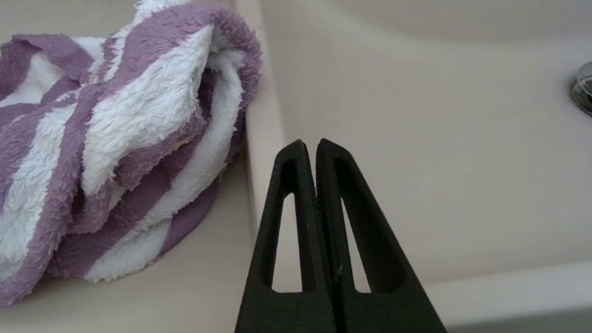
Along the viewing direction, how far away is the spot at (x=530, y=282)? about 13.9 cm
Say which is more distant from the camera: the purple-and-white striped towel at (x=90, y=142) or the spot at (x=111, y=329). the spot at (x=111, y=329)
The spot at (x=3, y=178): less than 30 cm from camera? yes
quick check: the spot at (x=172, y=113) or the spot at (x=489, y=103) closer to cam? the spot at (x=172, y=113)
Which of the spot at (x=28, y=321) and the spot at (x=496, y=304) is the camera farther from? the spot at (x=28, y=321)
I want to know how far the spot at (x=111, y=329) is from the spot at (x=496, y=304). about 15.4 cm
